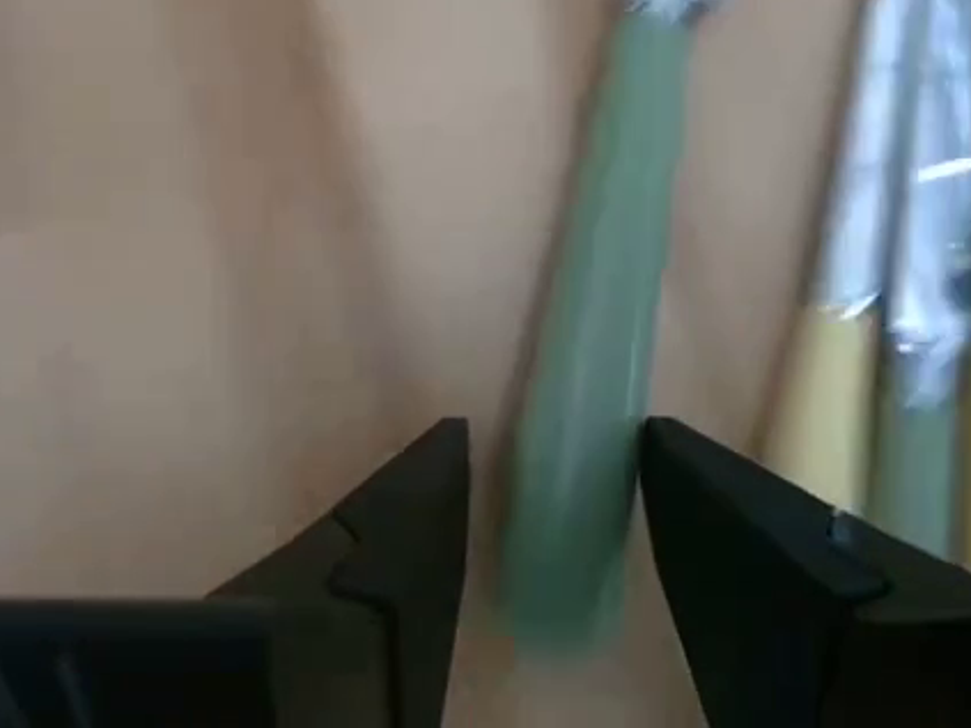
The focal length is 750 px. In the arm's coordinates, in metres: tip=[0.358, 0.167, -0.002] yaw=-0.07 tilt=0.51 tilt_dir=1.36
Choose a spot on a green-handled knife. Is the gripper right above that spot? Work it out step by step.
Green-handled knife: at (597, 361)
Spot straight below the gripper: (551, 445)
Gap right in the picture ≈ 0.007 m
Gap up in the picture ≈ 0.013 m
Picture right, in the arm's axes = (cos(yaw), sin(yaw)) = (cos(-0.07), sin(-0.07)) = (0.998, -0.070)
Picture up, in the arm's axes = (-sin(yaw), cos(yaw)) = (0.070, 0.998)
Move = gap right × picture right + gap up × picture up = 0.007 × (0.998, -0.070) + 0.013 × (0.070, 0.998) = (0.008, 0.012) m
Target = tip + move = (0.358, 0.167) + (0.008, 0.012) = (0.366, 0.179) m
Distance to move = √(0.008² + 0.012²) = 0.014 m
Lined up (within 0.02 m)? 0.014 < 0.02, so yes
